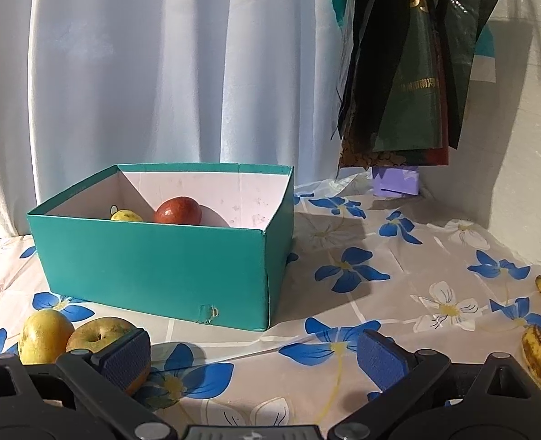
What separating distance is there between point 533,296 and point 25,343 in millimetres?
576

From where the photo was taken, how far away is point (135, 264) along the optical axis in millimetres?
304

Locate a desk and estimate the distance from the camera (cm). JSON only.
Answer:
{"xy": [407, 228], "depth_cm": 52.5}

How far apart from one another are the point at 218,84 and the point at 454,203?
48.6 cm

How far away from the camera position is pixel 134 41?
47.1 centimetres

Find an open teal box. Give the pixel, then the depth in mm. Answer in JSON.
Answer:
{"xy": [166, 264], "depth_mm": 297}

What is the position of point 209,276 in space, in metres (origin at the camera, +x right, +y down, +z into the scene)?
(-0.054, 0.050, 0.294)

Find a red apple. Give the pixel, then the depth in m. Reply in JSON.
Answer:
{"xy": [178, 210], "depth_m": 0.449}

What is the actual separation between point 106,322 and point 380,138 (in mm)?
394

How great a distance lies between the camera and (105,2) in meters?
0.416

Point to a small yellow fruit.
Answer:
[126,215]

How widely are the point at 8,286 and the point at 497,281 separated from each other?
0.672 metres

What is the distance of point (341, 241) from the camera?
487mm

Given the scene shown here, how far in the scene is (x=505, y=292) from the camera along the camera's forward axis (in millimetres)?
356

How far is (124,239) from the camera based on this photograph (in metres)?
0.294

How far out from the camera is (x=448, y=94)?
1.234 ft

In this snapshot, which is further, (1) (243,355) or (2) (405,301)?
(2) (405,301)

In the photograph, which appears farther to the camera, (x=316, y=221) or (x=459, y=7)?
(x=316, y=221)

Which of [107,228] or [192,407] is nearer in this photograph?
[192,407]

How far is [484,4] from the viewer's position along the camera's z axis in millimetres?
293

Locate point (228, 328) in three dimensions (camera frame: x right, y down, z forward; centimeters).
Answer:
(-4.0, 10.5, 31.7)
